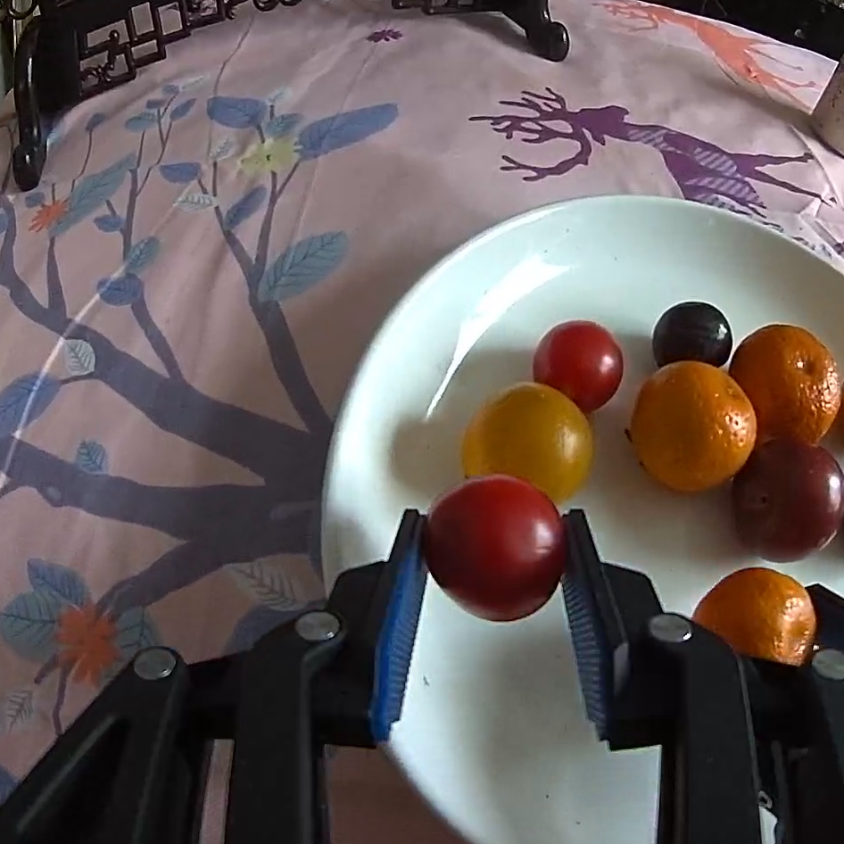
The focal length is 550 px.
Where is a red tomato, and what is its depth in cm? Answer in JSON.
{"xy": [492, 541], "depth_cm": 10.5}
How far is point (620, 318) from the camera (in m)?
0.20
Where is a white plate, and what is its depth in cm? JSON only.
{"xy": [492, 738], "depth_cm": 12.3}
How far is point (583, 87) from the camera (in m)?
0.33
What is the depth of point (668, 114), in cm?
32.2
